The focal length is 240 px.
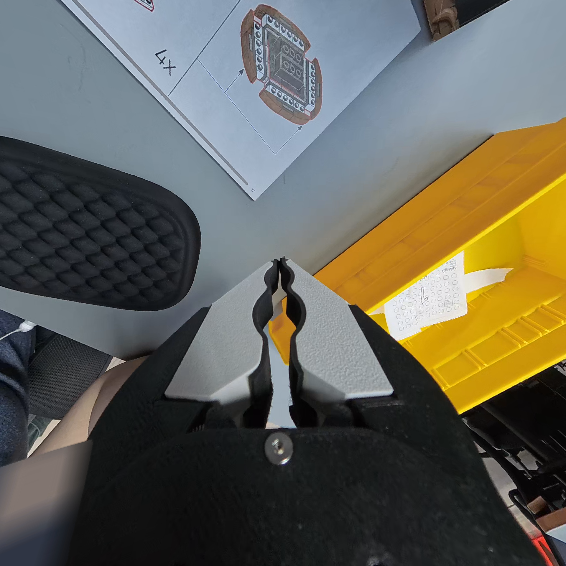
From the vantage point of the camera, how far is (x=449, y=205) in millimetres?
193

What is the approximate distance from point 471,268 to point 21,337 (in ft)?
1.912

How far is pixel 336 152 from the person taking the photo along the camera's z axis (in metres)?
0.210

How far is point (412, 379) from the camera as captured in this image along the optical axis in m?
0.068

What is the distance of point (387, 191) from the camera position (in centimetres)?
23.4

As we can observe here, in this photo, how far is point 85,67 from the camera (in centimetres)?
16.1

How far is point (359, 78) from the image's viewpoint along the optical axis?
0.186m

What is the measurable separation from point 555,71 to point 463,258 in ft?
0.564

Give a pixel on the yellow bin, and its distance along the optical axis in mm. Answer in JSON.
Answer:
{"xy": [459, 214], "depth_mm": 178}

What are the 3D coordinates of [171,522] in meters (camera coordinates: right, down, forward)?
(-0.019, 0.041, 0.041)

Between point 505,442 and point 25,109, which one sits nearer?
point 25,109

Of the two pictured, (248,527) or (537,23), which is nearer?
(248,527)

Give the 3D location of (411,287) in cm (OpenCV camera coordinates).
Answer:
(15.0, 0.5, 27.8)

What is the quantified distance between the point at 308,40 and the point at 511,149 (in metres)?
0.179

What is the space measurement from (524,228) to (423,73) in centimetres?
21.1

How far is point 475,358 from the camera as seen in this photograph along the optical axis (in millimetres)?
279

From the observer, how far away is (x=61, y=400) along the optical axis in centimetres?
37.0

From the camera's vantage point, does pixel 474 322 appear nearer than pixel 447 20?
No
